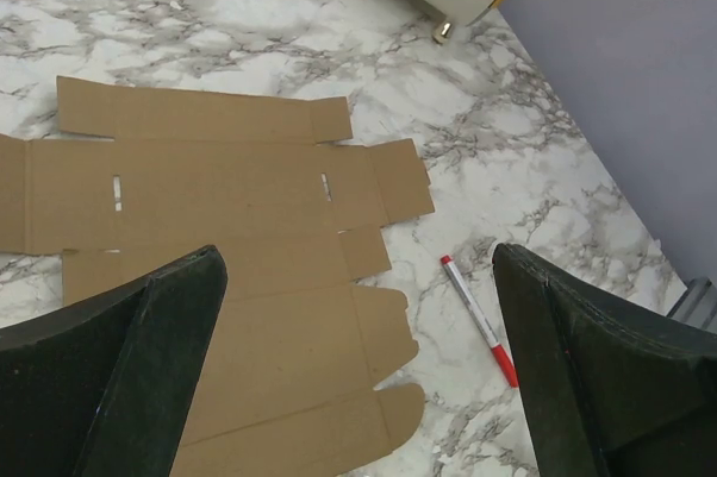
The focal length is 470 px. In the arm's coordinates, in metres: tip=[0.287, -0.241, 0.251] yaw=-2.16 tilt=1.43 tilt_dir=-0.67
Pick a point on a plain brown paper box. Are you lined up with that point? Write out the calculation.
Plain brown paper box: pixel (328, 426)
Spot straight below the gripper: (215, 377)
Offset right in the image ≈ 0.088 m
Offset up in the image ≈ -0.029 m
Image right, in the arm's axes = (cos(yaw), sin(yaw)) = (cos(-2.16), sin(-2.16)) = (-0.556, -0.831)
Image up, in the arm's axes = (-sin(yaw), cos(yaw)) = (0.831, -0.556)
Move = offset right · image right + offset up · image up = 0.088 · (-0.556, -0.831) + (-0.029) · (0.831, -0.556) = (-0.073, -0.057) m
New position = tip + move = (0.287, -0.241) + (-0.073, -0.057) = (0.214, -0.298) m
Length of the move = √((-0.073)² + (-0.057)²) = 0.093 m
Lined up (within 0.02 m)? 0.093 ≥ 0.02, so no
